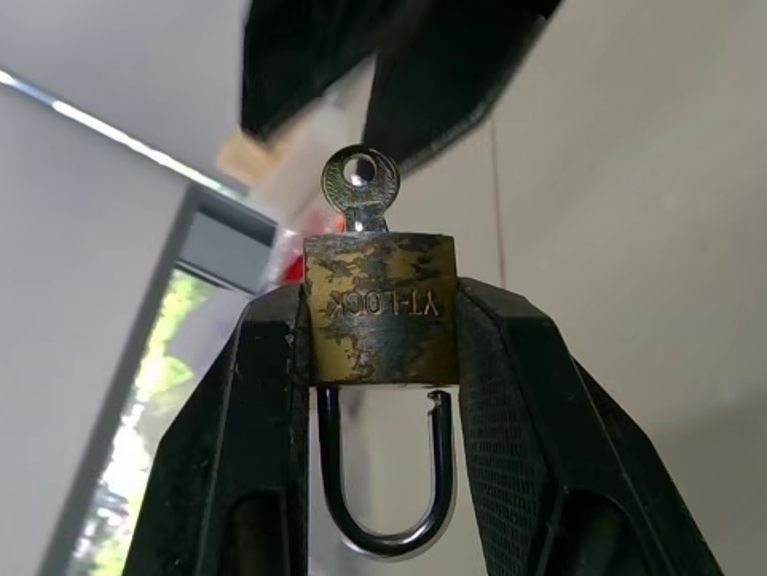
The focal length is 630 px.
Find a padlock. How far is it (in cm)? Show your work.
Position in the image: (380, 289)
Opposite edges: (305, 265), (455, 265)
Span in pixels = 455 − 305 = 150 px
True span ≈ 2.3 cm
Distance = focal length × true span / span in pixels = 630 × 2.3 / 150 = 9.7 cm
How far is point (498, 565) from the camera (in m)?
0.073
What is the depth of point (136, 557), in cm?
5.7
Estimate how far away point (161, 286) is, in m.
0.937
